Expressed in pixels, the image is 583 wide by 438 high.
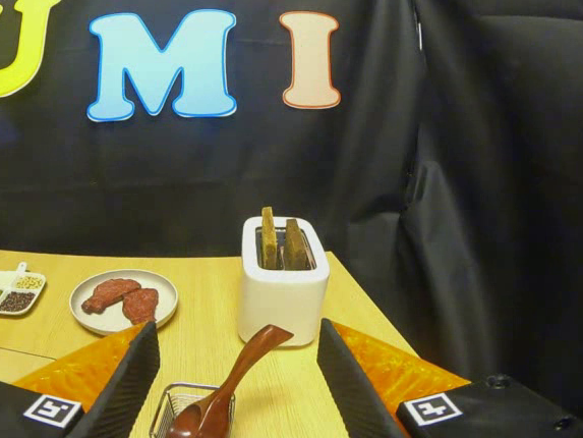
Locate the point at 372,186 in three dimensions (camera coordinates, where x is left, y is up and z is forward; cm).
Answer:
(-25.9, 10.9, 100.0)

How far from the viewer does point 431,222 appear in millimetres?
924

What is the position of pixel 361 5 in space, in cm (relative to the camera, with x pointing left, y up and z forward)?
(-25.7, 73.7, 79.6)

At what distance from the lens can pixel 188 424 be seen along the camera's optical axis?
252 millimetres

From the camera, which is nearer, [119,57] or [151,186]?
[119,57]

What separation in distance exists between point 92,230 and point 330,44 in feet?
3.01

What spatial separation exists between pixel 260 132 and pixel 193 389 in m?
0.73

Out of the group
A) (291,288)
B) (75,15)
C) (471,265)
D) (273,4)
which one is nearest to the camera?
(291,288)

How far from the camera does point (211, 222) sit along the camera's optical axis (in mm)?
915

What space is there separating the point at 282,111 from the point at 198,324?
25.56 inches

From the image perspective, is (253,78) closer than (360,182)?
Yes

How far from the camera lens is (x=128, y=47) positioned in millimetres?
619

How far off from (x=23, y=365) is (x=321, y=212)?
90.9cm

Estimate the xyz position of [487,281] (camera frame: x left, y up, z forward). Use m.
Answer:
(-0.558, -0.207, 0.778)

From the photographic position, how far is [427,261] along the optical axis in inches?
35.43

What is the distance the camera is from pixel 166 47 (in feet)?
2.16

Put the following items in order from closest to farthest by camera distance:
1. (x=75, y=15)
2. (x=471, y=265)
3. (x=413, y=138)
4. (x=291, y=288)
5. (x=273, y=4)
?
1. (x=291, y=288)
2. (x=75, y=15)
3. (x=273, y=4)
4. (x=471, y=265)
5. (x=413, y=138)

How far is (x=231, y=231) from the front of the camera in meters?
0.95

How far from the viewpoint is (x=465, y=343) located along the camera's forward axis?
0.80m

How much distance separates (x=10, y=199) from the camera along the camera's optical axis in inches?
25.55

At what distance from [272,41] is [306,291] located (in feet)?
2.38

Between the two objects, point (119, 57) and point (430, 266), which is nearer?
point (119, 57)

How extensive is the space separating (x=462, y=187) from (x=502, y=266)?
0.920 ft
